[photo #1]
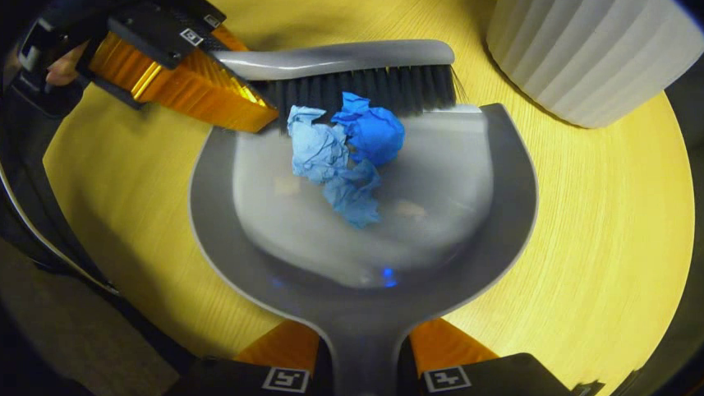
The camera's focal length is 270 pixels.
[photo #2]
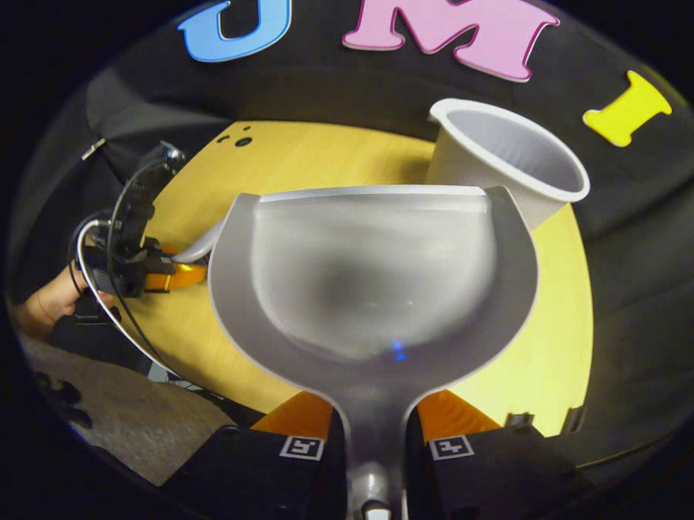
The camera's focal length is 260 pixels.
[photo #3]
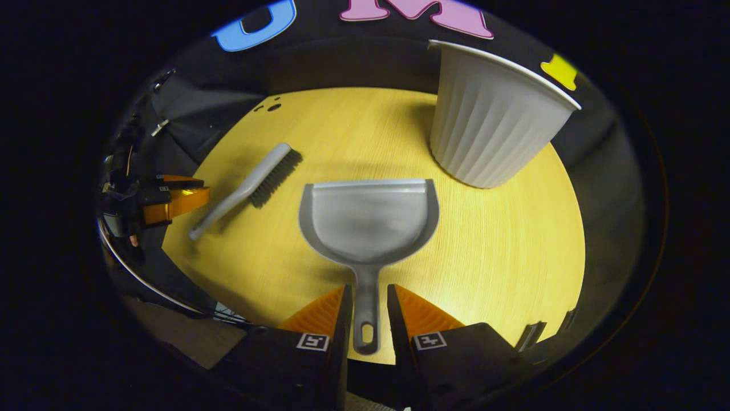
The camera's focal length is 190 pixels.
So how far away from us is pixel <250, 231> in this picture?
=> 26.8 centimetres
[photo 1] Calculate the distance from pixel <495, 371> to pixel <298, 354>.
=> 7.5 centimetres
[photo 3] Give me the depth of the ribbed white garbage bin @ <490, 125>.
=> 14.4 centimetres
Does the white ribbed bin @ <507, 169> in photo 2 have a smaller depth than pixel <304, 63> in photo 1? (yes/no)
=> no
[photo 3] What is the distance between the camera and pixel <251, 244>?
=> 25.8 centimetres
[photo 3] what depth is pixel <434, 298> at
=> 20.4 centimetres
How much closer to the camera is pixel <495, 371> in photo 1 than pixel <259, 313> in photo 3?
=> 14.5 centimetres
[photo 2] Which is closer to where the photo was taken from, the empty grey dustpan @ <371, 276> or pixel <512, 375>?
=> the empty grey dustpan @ <371, 276>
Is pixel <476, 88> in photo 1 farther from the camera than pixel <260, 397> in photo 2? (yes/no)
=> no
